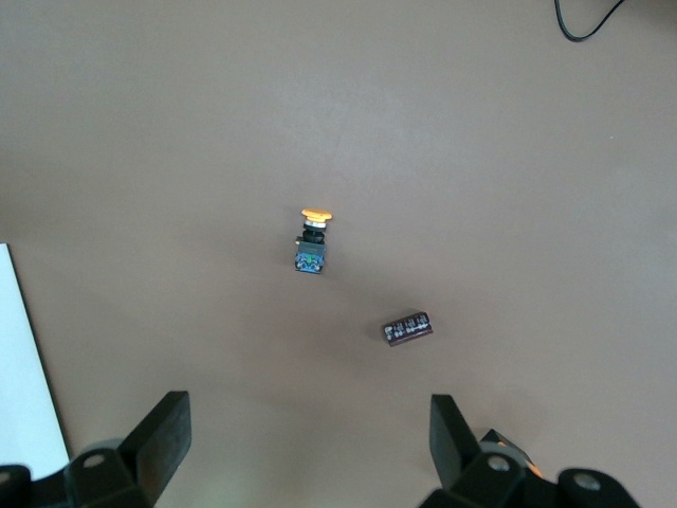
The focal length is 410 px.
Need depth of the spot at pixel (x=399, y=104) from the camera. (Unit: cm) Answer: 51.9
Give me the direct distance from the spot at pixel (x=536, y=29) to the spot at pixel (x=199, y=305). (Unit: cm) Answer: 56.5
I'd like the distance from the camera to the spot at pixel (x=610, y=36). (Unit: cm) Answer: 50.2
